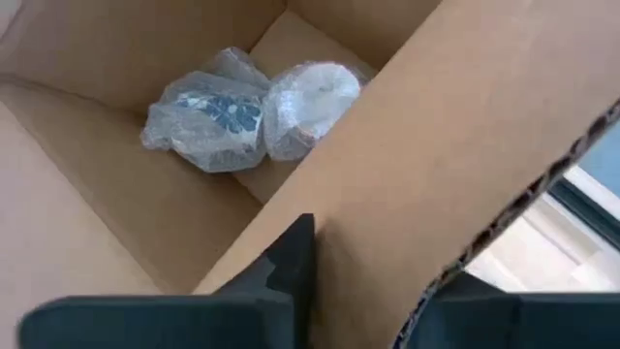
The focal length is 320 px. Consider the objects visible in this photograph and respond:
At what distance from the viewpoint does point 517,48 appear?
78mm

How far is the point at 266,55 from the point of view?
17.09 inches

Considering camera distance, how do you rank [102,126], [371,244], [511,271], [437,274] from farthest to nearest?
[511,271], [102,126], [371,244], [437,274]

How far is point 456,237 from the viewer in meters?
0.067

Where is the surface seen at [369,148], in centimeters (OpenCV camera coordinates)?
(2.0, -0.9, 10.4)

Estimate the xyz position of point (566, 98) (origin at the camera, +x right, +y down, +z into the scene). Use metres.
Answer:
(0.054, -0.016, 0.065)

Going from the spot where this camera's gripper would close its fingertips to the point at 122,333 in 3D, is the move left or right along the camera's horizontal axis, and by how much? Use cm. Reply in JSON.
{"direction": "left", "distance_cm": 3.1}

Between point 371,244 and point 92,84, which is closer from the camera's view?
point 371,244

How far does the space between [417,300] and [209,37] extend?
395 millimetres

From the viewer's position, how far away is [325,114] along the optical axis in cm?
32.6

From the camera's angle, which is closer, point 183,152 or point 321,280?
point 321,280

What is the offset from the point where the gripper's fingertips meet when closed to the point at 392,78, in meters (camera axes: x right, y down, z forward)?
(0.020, -0.054, 0.005)

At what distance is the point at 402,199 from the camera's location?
0.270 ft

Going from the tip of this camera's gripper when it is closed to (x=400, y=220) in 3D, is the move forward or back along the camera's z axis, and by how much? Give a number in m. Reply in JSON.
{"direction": "back", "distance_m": 0.030}

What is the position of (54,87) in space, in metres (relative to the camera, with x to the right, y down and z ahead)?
(-0.224, -0.079, 0.276)

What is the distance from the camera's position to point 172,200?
294 millimetres

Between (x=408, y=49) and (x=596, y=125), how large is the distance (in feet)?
0.225

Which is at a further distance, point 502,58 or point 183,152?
point 183,152

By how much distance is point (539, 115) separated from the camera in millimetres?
67

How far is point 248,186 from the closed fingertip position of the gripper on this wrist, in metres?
0.345

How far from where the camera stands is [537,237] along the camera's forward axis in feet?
1.210

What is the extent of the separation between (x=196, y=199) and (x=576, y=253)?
16.96 inches

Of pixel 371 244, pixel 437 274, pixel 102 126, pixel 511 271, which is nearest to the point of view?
pixel 437 274

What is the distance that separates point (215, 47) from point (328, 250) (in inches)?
14.56

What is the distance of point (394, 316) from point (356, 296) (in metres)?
0.012

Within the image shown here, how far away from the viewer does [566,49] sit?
6.9 centimetres
